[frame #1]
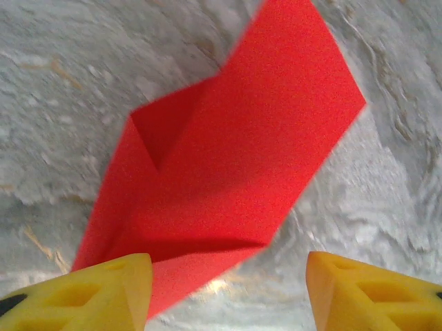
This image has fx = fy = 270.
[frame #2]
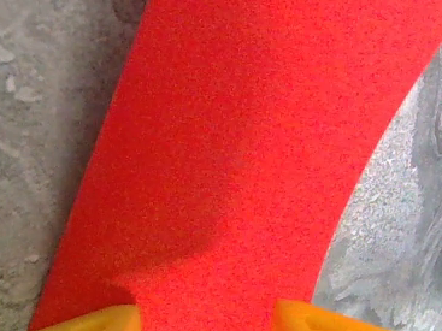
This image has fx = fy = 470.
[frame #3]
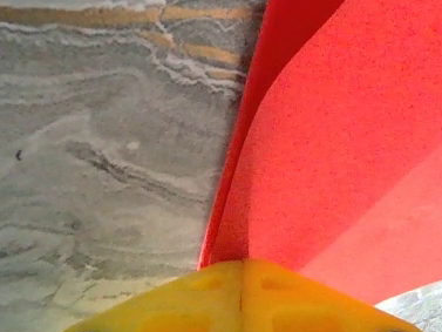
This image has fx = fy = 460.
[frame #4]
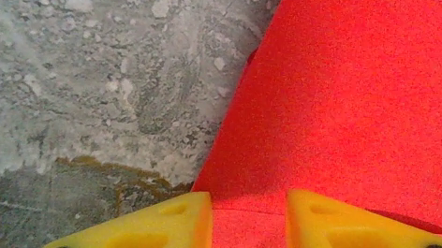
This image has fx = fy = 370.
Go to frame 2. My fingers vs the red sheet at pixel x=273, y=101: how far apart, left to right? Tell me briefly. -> Should be 1.4 centimeters right.
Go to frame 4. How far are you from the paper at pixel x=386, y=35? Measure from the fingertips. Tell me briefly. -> 6.0 centimeters in a straight line.
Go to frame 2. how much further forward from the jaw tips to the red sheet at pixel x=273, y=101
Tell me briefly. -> 2.3 centimeters or so.
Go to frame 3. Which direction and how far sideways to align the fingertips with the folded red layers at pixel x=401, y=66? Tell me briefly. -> Looks like 3.1 centimeters right.
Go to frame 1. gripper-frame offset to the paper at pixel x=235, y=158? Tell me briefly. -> Approximately 0.3 centimeters right, 1.7 centimeters up and 5.3 centimeters forward.
